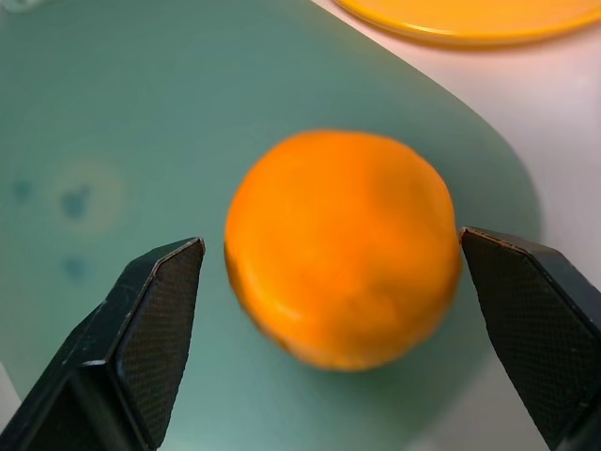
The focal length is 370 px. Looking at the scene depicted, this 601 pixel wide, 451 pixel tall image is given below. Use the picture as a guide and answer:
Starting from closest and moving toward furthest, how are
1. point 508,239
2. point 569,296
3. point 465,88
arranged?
point 569,296
point 508,239
point 465,88

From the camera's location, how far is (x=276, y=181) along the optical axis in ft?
0.307

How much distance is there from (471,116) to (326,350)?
13.3 centimetres

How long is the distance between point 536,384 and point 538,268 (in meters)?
0.022

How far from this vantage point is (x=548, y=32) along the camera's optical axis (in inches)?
6.59

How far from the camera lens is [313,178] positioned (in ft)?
0.303

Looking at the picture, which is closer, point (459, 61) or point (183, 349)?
point (183, 349)

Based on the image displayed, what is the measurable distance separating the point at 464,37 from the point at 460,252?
0.431 ft

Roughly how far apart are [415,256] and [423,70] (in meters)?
0.128

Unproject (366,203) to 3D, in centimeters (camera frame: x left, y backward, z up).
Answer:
(-1.7, -8.8, 0.5)

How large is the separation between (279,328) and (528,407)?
5.2 cm

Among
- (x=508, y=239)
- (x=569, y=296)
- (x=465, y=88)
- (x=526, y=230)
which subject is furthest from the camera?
(x=465, y=88)

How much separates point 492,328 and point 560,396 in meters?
0.020

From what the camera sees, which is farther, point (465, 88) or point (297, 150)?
point (465, 88)

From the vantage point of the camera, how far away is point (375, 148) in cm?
9.6

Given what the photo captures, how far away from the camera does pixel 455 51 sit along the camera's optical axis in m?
0.178

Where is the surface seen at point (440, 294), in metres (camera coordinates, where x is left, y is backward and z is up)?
(-0.034, -0.086, -0.016)

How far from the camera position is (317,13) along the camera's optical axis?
20.3 cm

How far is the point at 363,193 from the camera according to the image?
89mm

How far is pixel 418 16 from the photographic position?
185mm

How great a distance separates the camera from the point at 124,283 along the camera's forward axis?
0.227 ft

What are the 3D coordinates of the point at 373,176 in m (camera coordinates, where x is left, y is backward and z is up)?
(-0.019, -0.091, 0.012)

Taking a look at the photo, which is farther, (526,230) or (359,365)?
(526,230)
